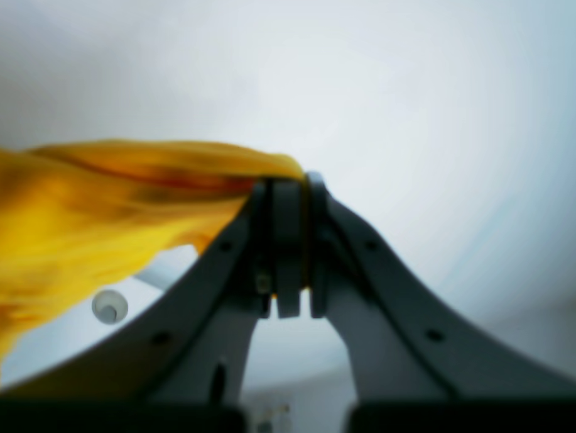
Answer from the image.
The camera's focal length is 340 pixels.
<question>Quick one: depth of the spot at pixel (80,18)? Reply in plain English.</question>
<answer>Roughly 15.5 in from the viewpoint.</answer>
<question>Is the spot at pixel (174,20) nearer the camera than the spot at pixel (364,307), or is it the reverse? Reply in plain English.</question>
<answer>the spot at pixel (364,307)</answer>
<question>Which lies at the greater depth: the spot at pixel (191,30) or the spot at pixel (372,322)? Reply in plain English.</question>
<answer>the spot at pixel (191,30)</answer>
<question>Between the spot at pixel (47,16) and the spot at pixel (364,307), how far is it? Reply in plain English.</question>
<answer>Roughly 19.4 in.</answer>
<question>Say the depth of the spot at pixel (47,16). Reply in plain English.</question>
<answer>I'd estimate 15.4 in.</answer>
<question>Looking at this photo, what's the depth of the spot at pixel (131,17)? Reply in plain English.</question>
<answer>It's 15.6 in away.</answer>
